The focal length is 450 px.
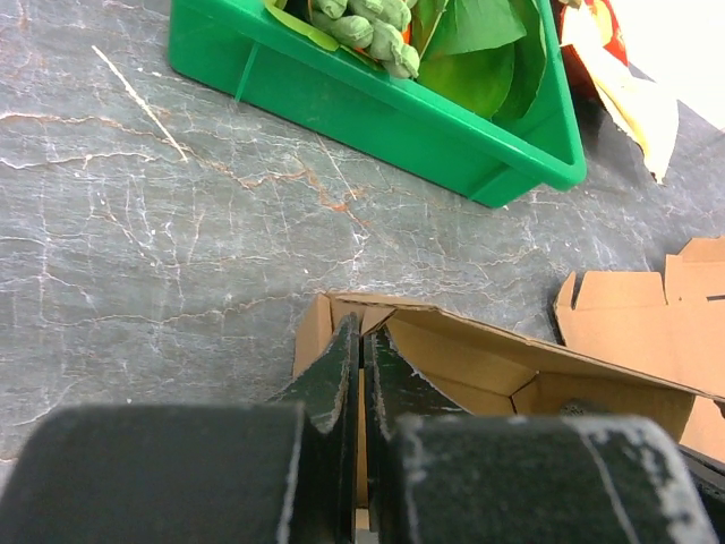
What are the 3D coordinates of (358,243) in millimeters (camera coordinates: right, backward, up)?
(-6, -237, 16)

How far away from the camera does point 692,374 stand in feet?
1.145

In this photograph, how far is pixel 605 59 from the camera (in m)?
0.366

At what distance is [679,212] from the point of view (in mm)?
467

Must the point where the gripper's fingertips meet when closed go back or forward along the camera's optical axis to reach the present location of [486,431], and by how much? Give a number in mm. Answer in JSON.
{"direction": "back", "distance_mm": 116}

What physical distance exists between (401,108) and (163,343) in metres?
0.149

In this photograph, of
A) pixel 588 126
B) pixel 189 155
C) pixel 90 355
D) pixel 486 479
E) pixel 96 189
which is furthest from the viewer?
pixel 588 126

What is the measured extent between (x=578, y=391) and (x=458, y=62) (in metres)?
0.221

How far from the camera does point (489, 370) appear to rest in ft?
0.749

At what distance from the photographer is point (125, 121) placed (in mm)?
199

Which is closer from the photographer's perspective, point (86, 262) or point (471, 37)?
point (86, 262)

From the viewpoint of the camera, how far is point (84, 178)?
7.09 inches

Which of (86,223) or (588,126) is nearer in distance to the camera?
(86,223)

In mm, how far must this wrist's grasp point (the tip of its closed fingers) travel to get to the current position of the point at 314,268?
76

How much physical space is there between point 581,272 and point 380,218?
0.573 ft

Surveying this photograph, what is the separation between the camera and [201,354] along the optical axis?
176mm

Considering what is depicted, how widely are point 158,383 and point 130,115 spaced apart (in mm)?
123

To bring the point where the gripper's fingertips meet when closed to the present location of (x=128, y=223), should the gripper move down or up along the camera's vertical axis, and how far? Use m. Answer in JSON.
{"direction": "up", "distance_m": 0.040}

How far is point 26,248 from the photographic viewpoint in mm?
161

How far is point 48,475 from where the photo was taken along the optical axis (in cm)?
3.1

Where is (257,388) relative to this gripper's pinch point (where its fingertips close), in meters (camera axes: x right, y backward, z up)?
(-0.043, -0.033, -0.028)

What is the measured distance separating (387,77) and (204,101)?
9.5 cm

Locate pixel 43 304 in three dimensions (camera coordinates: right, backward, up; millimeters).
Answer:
(-116, -157, -11)

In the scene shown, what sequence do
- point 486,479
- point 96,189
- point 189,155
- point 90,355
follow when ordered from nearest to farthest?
point 486,479 < point 90,355 < point 96,189 < point 189,155

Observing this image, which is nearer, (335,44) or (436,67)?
(335,44)

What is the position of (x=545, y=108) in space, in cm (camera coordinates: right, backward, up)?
(11.7, -29.5, 11.0)

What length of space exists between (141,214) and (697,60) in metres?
0.741
